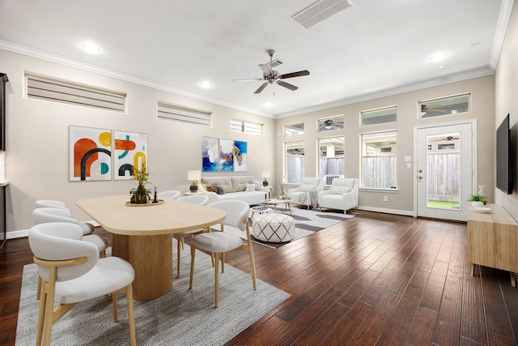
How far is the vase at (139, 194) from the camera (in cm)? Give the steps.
Opposite edges: (140, 183), (140, 203)
Real size: about 21.8 cm
Size in pixels = 203 - 183 = 20 px
Focal length: about 230 px
Distance from the camera = focal length * real size / size in pixels = 230 * 21.8 / 20 = 250.7 cm
